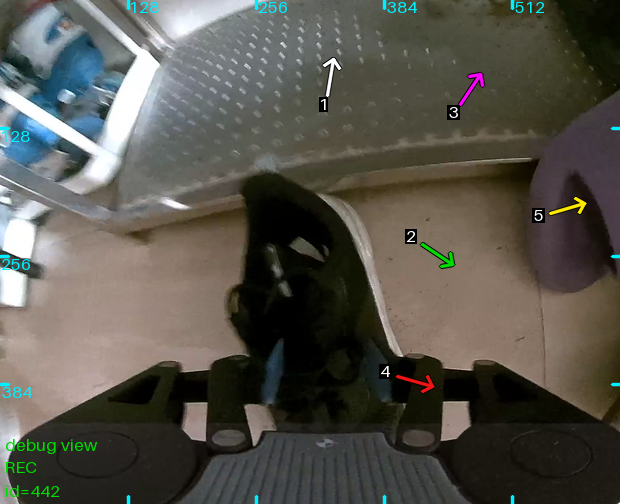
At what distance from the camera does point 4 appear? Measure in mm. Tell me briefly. It's about 72 mm away.
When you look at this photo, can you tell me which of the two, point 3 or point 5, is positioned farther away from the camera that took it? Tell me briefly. Probably point 3.
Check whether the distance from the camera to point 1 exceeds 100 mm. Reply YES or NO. YES
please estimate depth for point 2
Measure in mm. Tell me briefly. Estimated at 236 mm.
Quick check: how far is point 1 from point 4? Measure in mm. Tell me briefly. 298 mm or so.
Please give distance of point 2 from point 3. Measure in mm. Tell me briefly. About 164 mm.
